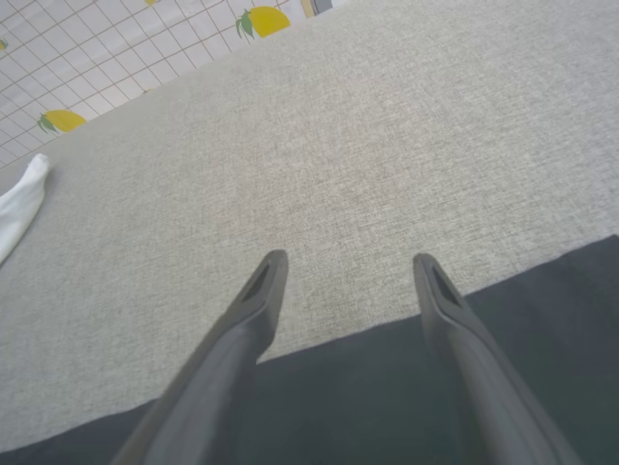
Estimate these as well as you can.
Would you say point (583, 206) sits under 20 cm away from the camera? Yes.
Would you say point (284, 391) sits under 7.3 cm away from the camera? No.
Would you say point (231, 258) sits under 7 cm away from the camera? No.
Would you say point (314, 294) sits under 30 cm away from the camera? Yes.
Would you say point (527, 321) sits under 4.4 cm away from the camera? No.
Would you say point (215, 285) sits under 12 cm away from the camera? No.
